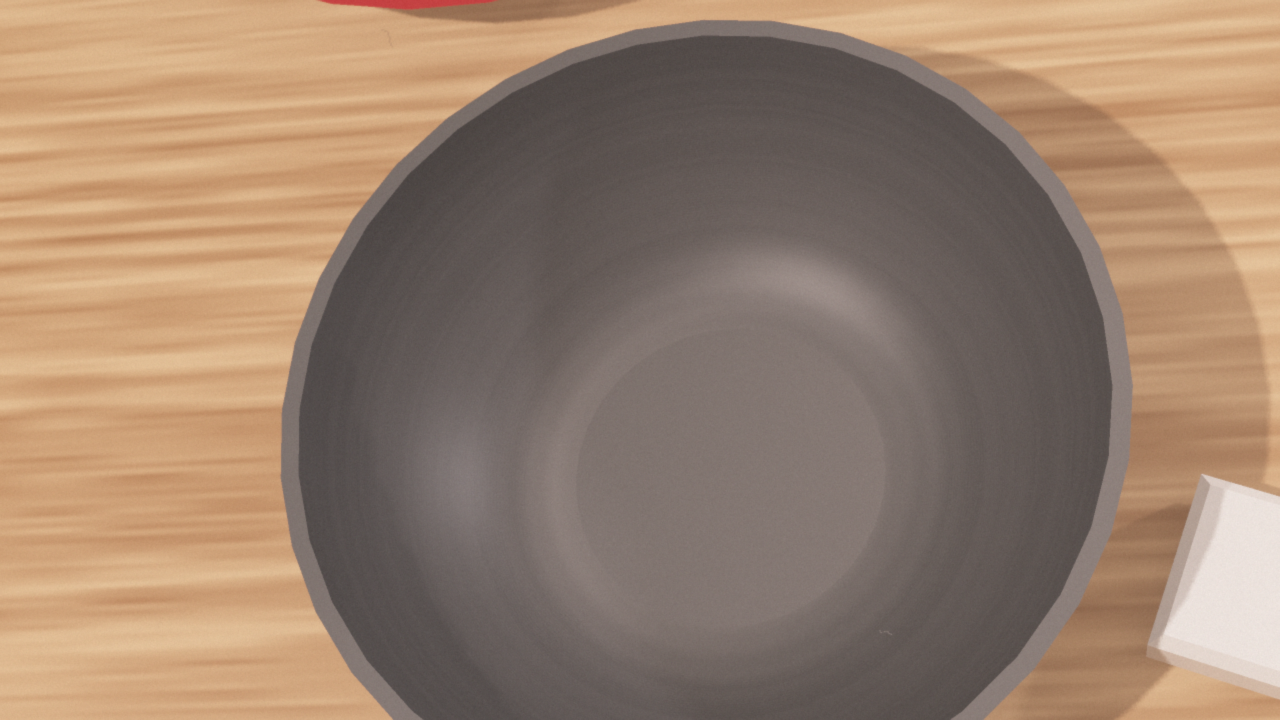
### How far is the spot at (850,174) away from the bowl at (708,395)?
5 centimetres.

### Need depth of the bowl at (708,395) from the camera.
38 centimetres.

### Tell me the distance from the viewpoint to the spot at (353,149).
42 centimetres.

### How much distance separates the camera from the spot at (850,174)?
37 centimetres.

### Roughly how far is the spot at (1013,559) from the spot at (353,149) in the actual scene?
15 centimetres.

